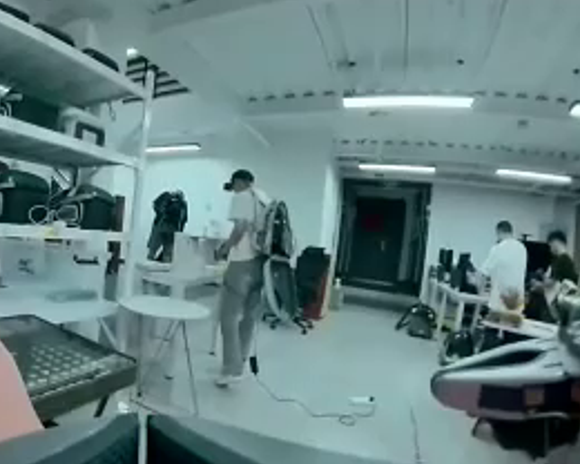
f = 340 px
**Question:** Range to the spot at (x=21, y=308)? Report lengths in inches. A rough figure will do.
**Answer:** 48 in

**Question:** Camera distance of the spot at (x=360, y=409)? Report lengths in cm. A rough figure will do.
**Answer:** 248 cm

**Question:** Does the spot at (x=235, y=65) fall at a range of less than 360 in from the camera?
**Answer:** yes

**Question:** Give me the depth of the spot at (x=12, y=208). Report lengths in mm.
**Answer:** 1140 mm

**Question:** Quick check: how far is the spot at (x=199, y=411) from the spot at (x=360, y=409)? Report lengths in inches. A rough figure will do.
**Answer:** 48 in

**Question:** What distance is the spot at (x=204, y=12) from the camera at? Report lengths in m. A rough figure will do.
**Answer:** 2.43 m

